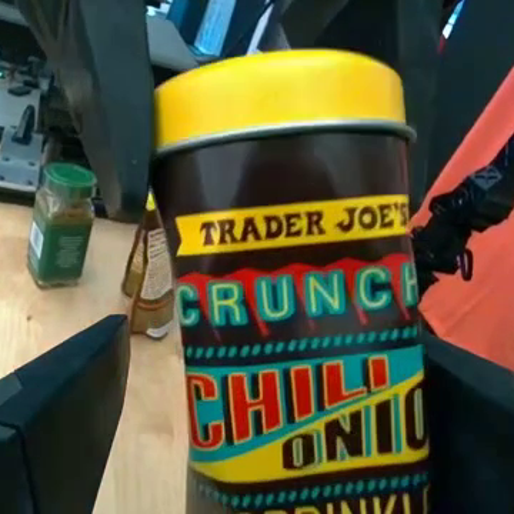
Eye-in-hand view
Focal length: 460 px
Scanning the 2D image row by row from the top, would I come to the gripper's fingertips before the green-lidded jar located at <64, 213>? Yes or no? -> No
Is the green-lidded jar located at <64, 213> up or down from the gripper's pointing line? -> down
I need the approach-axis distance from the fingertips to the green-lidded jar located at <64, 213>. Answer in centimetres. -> 27.9
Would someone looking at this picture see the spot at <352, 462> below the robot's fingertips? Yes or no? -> Yes
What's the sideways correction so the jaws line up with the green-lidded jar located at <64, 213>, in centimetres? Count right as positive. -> -12.7
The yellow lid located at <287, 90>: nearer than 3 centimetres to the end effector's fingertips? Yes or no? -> No
